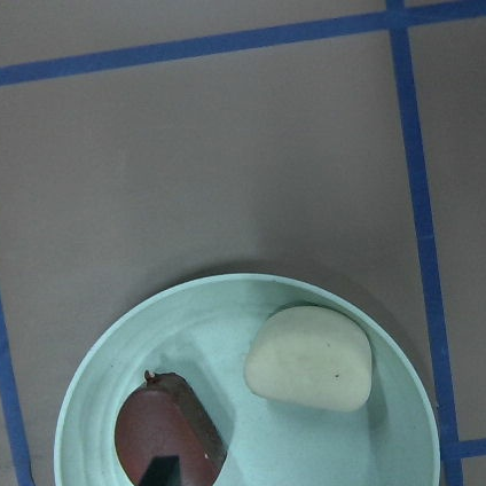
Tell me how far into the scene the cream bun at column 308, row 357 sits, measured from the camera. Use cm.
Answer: 25.1 cm.
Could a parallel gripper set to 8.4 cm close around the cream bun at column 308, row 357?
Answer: Yes.
